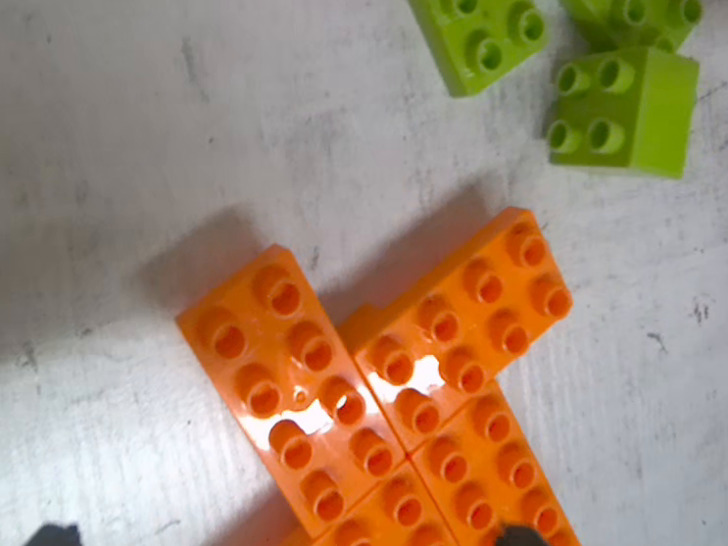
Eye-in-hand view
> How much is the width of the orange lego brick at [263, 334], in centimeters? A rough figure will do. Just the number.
3
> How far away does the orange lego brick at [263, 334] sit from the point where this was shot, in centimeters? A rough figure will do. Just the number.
16
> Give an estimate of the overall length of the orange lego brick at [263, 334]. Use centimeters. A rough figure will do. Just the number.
7
